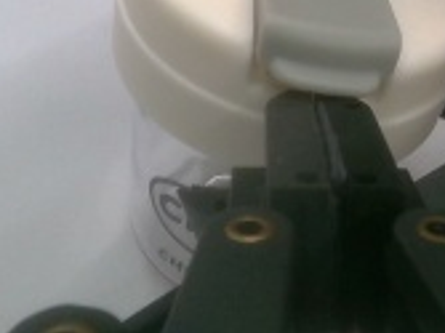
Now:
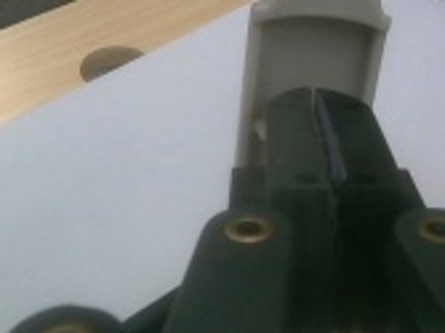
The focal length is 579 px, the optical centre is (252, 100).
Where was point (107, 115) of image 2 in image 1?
out of view
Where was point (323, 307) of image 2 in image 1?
on the gripper
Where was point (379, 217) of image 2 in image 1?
on the gripper
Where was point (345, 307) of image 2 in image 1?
on the gripper
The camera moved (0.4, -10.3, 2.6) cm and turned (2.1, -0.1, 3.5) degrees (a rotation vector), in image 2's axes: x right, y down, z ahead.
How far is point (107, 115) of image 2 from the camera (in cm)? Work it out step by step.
Match in image 1: out of view, so can't triangulate
Depth ≈ 33.2 cm
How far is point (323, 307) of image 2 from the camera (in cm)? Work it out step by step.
Match in image 1: it moves with the camera, so can't triangulate
Depth ≈ 7.8 cm
